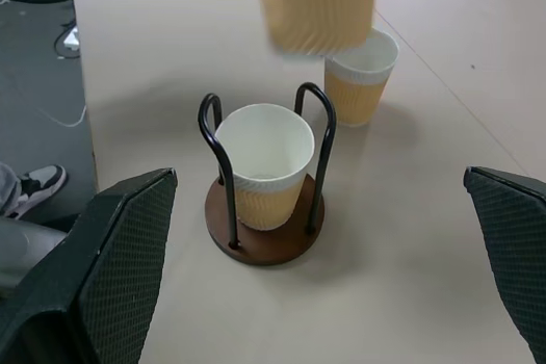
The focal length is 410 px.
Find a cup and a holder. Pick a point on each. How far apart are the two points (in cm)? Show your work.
Cup: at (267, 140), depth ≈ 31.9 cm
Holder: at (252, 247), depth ≈ 32.8 cm
Offset across the image ≈ 8.6 cm
Depth offset = 32.8 - 31.9 = 0.9 cm
Distance = √(offset across the image² + depth offset²) = √(8.6² + 0.9²) = 8.6 cm
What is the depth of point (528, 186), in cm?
8.1
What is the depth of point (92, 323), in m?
0.059
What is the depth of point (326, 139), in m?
0.265
